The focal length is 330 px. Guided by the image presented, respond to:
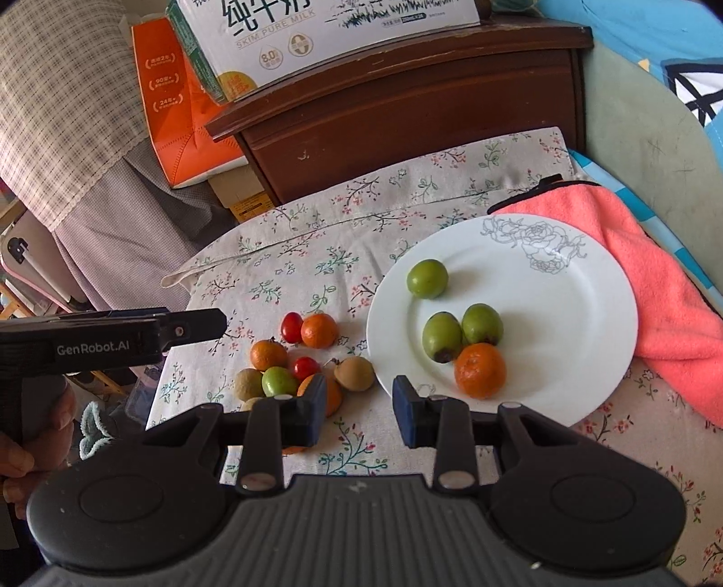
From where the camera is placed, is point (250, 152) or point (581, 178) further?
point (250, 152)

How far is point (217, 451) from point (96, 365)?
8.5cm

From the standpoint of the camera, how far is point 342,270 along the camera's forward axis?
1.092 feet

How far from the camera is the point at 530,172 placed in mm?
343

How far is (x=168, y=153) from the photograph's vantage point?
461 mm

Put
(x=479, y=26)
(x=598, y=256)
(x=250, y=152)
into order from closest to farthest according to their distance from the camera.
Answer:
(x=598, y=256) < (x=479, y=26) < (x=250, y=152)

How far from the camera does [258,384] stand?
0.832 feet

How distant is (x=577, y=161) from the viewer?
32.7cm

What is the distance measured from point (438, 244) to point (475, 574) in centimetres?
27.8

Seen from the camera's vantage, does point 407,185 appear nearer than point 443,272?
No

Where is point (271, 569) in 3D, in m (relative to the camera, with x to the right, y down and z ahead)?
(-0.012, 0.038, 0.036)

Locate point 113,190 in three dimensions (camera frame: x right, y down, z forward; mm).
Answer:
(-422, -197, 447)

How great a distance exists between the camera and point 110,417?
0.61 m

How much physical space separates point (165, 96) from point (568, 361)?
0.65m

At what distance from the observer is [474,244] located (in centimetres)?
27.9

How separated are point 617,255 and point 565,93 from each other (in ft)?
0.84

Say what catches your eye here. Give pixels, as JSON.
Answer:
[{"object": "pink towel", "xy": [655, 289]}]

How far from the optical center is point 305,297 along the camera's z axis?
32.7 cm
